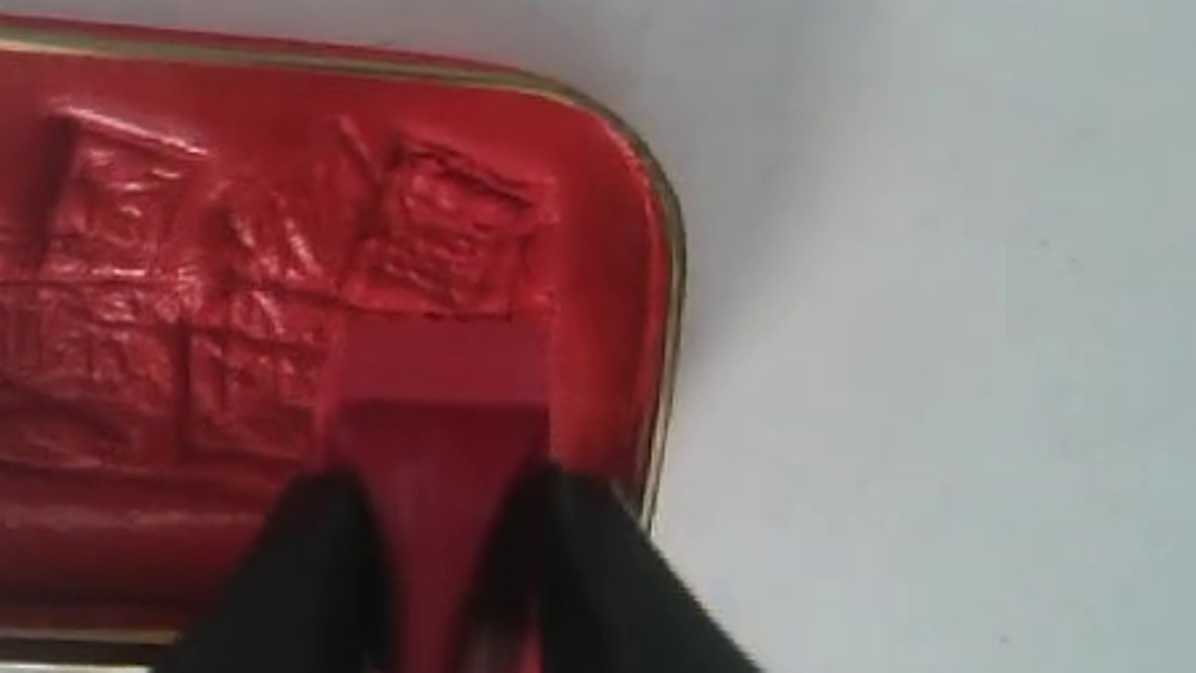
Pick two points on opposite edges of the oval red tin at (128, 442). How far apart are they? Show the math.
Actual size ≈ 8.9 cm
Opposite edges: (119, 669), (145, 31)
Apparent size = sqrt((145 - 119)^2 + (669 - 31)^2) = 639 px
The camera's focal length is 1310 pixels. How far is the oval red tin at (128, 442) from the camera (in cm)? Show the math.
Depth = focal length * actual size / apparent size = 1310 * 8.9 / 639 = 18.2 cm
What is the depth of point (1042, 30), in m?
0.18
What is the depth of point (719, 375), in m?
0.19
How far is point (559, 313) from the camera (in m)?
0.18
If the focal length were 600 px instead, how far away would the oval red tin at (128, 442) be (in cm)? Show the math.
Depth = focal length * actual size / apparent size = 600 * 8.9 / 639 = 8.4 cm
